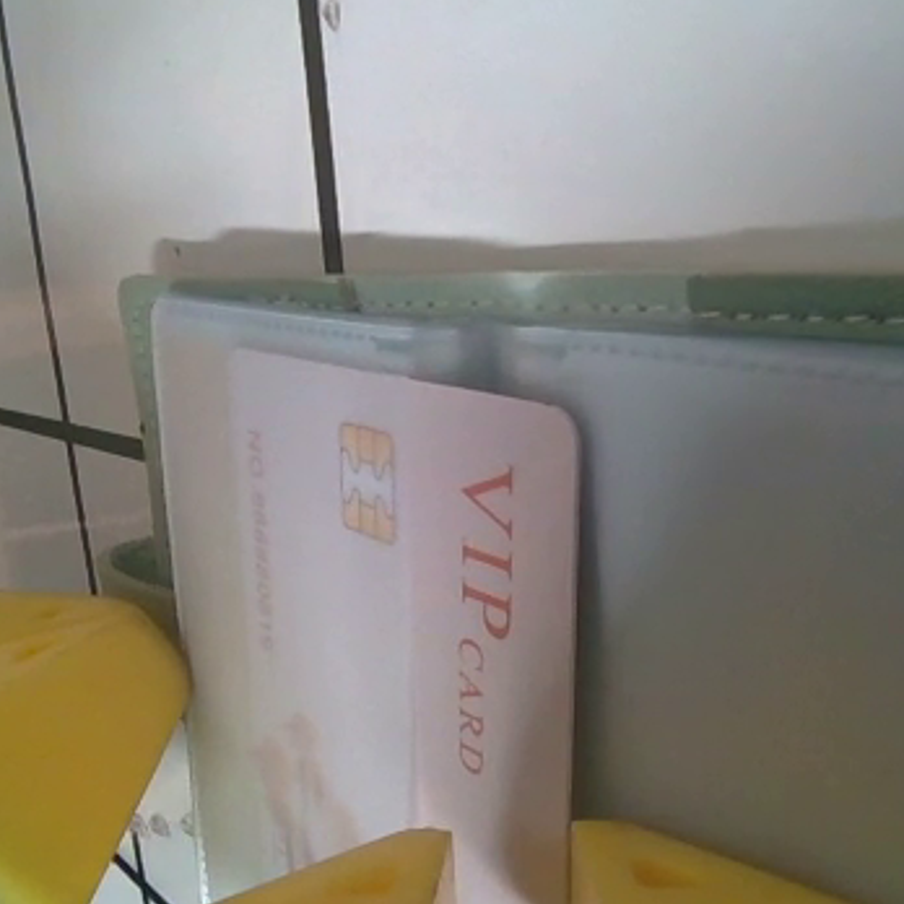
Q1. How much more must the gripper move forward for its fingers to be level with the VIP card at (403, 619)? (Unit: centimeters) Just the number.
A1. 1.7

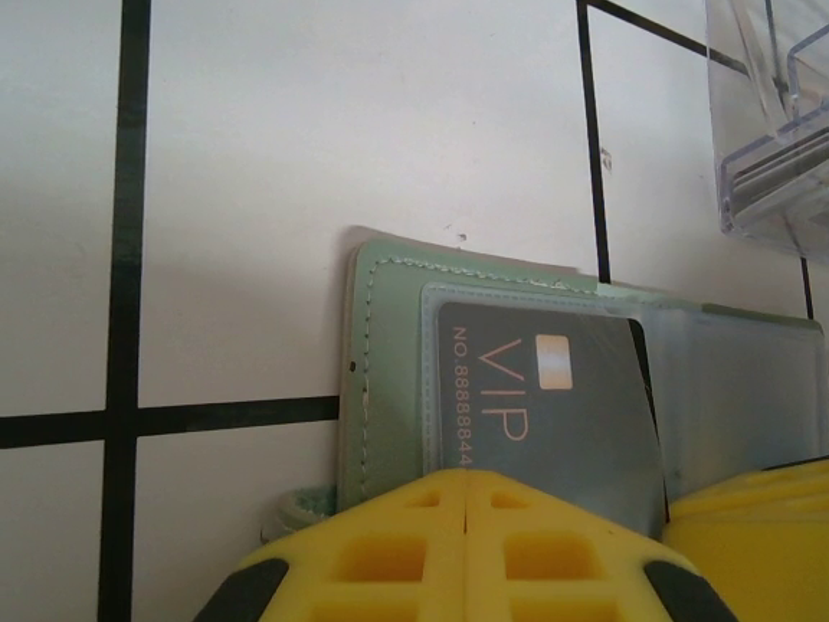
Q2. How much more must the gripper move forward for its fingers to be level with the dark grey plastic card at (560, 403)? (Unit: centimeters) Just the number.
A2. 2.4

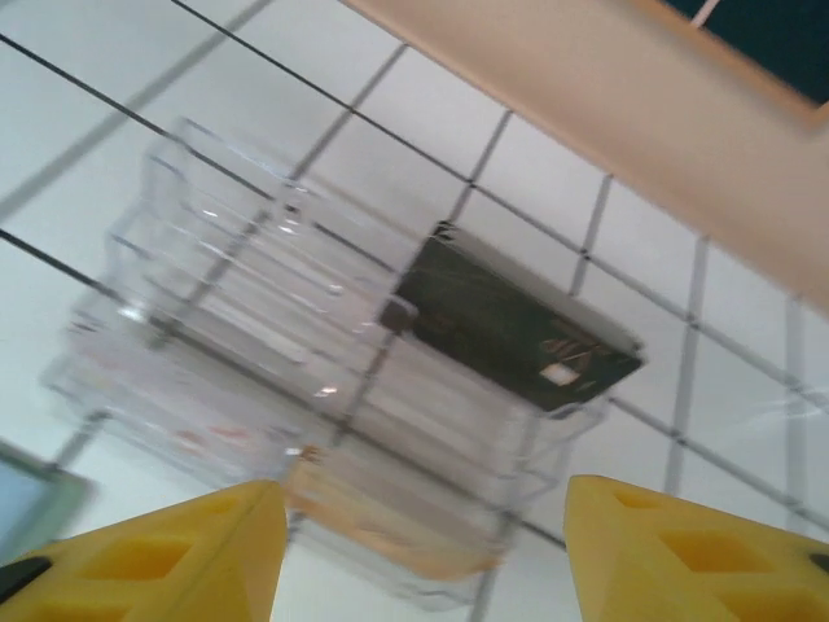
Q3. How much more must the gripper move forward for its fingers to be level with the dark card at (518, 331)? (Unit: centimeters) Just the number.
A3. 9.9

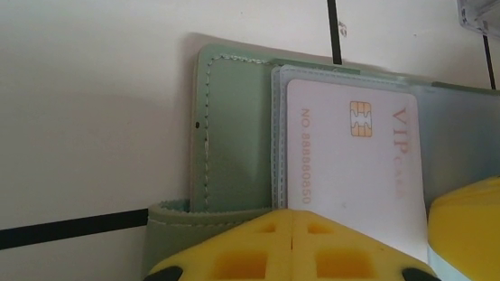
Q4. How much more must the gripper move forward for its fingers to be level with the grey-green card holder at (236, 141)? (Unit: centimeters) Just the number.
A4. 1.6

